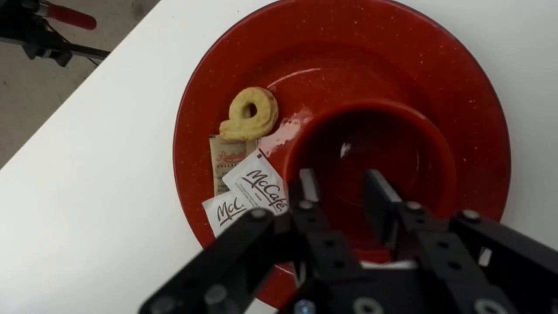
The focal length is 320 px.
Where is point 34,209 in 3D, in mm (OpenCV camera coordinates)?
(-309, 66, 404)

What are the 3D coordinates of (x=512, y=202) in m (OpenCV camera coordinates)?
(0.175, 0.033, 0.240)

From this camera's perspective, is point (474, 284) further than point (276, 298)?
No

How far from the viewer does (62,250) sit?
1.319ft

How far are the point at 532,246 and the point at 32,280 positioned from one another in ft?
1.788

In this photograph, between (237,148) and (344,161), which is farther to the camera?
(237,148)

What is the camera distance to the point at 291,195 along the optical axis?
14.5cm

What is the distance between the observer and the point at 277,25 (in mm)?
249

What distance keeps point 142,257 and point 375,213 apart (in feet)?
0.992

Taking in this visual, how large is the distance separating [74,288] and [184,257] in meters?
0.180

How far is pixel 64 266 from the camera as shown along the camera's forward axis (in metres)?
0.406

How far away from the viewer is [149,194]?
1.129 feet

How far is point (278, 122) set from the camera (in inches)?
11.01

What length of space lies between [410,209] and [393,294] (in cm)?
4.9

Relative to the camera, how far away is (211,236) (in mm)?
301

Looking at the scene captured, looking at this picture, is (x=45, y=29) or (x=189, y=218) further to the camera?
(x=45, y=29)

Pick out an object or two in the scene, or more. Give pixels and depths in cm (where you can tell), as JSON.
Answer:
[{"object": "plate", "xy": [348, 26], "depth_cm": 23.3}, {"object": "ring-shaped biscuit", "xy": [253, 114]}, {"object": "cup", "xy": [387, 144], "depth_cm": 24.4}]

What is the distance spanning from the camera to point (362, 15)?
0.744 feet
